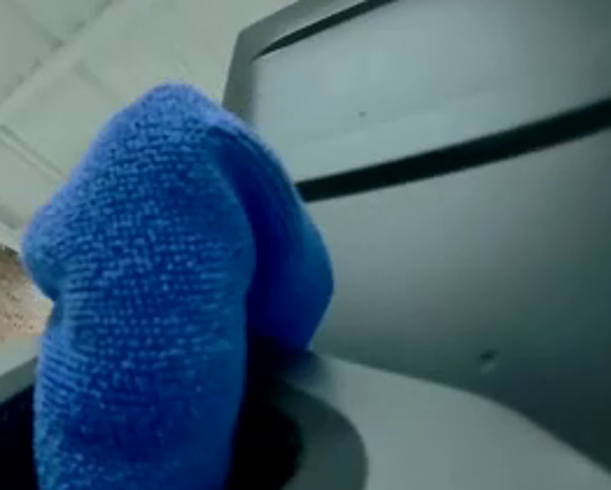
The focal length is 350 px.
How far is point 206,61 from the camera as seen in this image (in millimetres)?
1632

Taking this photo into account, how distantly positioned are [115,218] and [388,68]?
18.3 cm

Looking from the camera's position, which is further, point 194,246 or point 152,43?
point 152,43

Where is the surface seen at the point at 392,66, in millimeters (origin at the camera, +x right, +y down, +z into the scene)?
(54, -93, 190)

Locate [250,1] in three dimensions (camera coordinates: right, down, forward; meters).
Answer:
(-0.164, -1.067, 1.348)

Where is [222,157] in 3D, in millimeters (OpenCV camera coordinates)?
(-16, -17, 69)

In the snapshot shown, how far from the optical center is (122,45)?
58.02 inches

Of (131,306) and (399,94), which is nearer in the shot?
(131,306)

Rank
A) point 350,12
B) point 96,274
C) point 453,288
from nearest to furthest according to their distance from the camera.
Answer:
point 96,274
point 453,288
point 350,12

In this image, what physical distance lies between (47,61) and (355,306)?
7.187 feet

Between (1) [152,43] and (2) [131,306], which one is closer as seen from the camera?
(2) [131,306]

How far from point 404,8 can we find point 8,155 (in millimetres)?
3202

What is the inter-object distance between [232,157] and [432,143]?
0.110 metres

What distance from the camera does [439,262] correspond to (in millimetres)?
138

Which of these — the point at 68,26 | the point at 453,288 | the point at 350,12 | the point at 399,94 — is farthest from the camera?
the point at 68,26

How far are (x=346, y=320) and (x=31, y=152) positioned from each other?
3.172m

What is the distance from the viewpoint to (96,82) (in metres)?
1.686

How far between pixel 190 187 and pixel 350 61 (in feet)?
0.601

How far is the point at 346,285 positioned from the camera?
149 millimetres

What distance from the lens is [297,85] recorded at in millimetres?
219

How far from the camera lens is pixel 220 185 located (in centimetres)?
6.7

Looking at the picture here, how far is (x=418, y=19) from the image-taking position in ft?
0.651

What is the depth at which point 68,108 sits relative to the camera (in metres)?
1.866
